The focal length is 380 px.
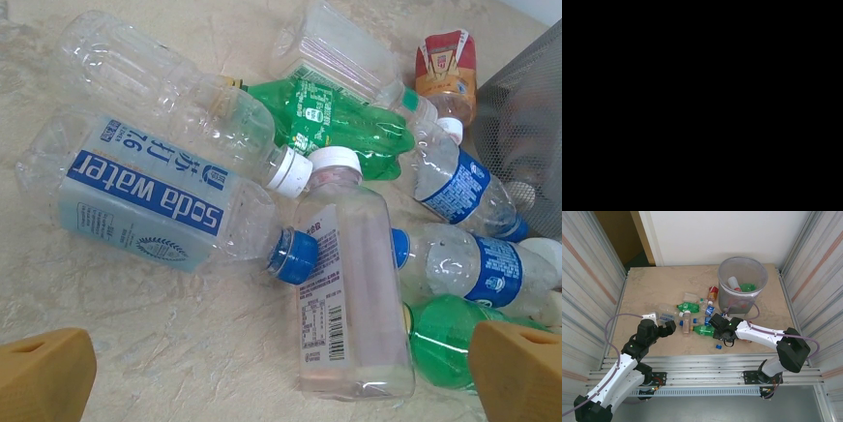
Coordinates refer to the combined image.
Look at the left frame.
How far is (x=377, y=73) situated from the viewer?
0.31m

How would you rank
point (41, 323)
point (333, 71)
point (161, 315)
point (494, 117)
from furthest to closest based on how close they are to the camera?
point (494, 117) > point (333, 71) > point (161, 315) > point (41, 323)

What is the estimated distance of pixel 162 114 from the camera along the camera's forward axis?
20.9 centimetres

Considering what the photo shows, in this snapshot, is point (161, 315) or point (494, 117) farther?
point (494, 117)

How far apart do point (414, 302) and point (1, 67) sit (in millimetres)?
325

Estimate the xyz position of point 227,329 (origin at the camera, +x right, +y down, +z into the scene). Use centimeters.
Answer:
(-3.3, 7.2, 23.1)

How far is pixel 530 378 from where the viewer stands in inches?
2.80

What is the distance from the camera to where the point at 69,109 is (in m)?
0.18

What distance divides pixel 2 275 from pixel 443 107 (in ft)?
1.22

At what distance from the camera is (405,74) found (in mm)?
434

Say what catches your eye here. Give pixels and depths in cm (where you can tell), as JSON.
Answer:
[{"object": "pink-tinted bottle", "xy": [351, 283], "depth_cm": 20.9}, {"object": "clear soda water bottle", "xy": [144, 201]}]

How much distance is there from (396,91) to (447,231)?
0.13m

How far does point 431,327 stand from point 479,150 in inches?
9.10

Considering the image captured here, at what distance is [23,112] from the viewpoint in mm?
227

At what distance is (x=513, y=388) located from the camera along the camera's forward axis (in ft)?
0.25

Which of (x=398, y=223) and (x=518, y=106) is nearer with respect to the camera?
(x=398, y=223)

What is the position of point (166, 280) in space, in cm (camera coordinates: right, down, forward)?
(-6.9, 4.2, 22.7)

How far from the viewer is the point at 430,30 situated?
50.2 centimetres
